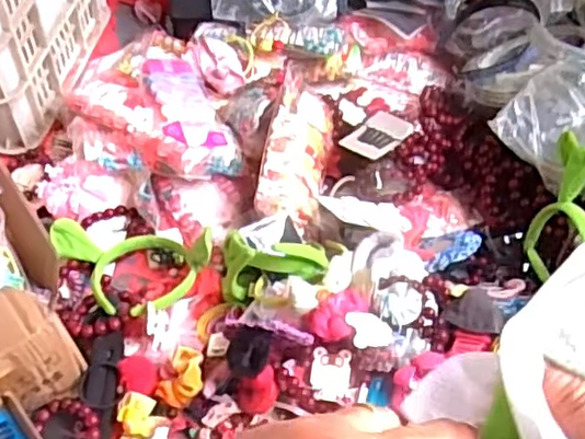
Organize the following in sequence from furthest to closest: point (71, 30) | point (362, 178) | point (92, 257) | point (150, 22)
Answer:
point (150, 22) > point (71, 30) > point (362, 178) > point (92, 257)

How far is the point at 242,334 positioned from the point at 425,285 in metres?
0.232

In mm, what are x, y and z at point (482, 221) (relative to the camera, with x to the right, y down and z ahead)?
(258, 3, 972)

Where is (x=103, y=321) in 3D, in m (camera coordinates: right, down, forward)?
(-0.215, 0.116, 0.813)

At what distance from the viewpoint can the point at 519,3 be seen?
1.046 metres

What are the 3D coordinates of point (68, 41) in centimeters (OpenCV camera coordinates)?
(-33.3, -26.5, 106.6)

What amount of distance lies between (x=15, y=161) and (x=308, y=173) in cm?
40.6

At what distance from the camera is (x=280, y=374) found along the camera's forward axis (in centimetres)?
76.6

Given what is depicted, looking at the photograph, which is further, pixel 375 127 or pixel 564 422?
pixel 375 127

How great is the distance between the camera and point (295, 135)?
0.958 metres

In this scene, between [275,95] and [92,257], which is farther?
[275,95]

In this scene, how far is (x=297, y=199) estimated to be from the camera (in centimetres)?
91.3

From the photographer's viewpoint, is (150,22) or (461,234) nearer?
(461,234)

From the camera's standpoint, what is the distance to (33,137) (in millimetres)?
1009

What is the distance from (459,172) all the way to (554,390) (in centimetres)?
73.9

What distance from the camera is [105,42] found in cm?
116.9

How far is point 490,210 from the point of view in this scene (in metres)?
0.963

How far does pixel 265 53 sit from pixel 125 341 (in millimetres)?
464

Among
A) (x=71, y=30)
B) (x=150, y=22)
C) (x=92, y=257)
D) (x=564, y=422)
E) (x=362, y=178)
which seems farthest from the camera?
(x=150, y=22)

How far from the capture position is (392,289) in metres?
0.796

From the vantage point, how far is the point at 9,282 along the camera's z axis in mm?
624

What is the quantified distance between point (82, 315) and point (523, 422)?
66.1 cm

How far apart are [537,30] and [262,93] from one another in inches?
15.06
